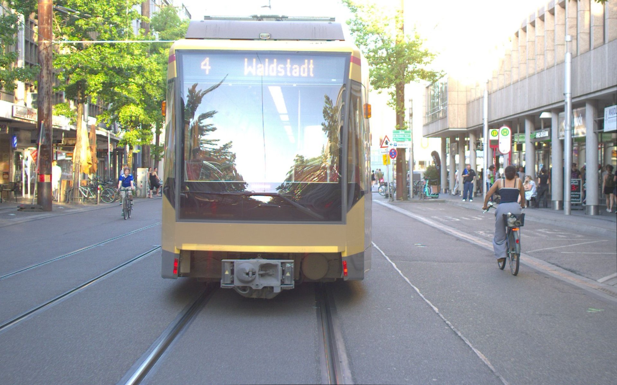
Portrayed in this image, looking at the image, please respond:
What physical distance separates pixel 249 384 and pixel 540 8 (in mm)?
39218

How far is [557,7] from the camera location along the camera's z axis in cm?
4136

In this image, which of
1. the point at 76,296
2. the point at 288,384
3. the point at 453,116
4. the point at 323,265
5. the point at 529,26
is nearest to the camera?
the point at 288,384

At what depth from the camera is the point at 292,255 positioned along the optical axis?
11.3 metres

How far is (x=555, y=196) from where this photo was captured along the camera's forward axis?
142 feet

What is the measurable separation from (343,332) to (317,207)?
170 centimetres

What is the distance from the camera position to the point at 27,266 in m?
17.6

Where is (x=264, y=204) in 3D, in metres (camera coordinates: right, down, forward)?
(-0.44, 0.17, 11.49)

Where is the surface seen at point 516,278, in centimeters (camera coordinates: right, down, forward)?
(315, 135, 1649)

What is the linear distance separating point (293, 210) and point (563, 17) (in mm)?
32086

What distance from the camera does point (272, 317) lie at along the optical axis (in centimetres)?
1145

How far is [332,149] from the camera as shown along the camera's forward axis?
17.0 m

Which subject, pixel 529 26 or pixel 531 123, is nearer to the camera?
pixel 529 26

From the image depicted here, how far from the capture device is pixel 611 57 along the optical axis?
33.9 m

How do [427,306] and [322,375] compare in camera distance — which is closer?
[322,375]

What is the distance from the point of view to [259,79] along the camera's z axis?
473 inches

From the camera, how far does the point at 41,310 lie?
1218cm

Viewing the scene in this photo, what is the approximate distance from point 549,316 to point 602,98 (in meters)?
25.2

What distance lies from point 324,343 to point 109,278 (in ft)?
22.9

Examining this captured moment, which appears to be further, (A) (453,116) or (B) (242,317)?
(A) (453,116)

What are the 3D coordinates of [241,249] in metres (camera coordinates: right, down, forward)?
(-0.66, 0.62, 11.27)

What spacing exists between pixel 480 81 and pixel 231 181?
49.6 meters

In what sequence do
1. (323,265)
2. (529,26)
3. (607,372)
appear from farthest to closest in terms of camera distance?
(529,26) > (323,265) > (607,372)
